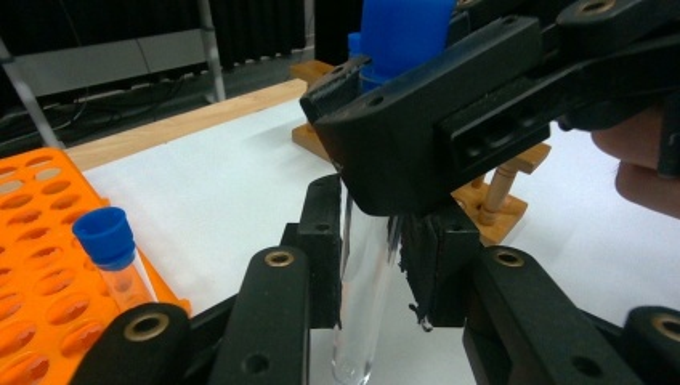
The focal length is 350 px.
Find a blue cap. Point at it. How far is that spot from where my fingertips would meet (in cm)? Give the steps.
Where the fingertips would meet: at (369, 216), depth ~ 11.4 cm
Blue cap: at (103, 230), depth ~ 12.2 cm
Ahead = object depth - fingertip depth = 12.2 - 11.4 = 0.8 cm
Right of the fingertips ~ -9.3 cm
Down from the fingertips ~ 0.6 cm
Distance = sqrt(ahead**2 + right**2 + down**2) = sqrt(0.8**2 + (-9.3)**2 + 0.6**2) = 9.4 cm
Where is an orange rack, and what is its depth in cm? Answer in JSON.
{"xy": [58, 305], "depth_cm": 17.1}
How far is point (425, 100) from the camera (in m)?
0.059
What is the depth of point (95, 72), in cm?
141.7
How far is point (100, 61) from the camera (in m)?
1.409
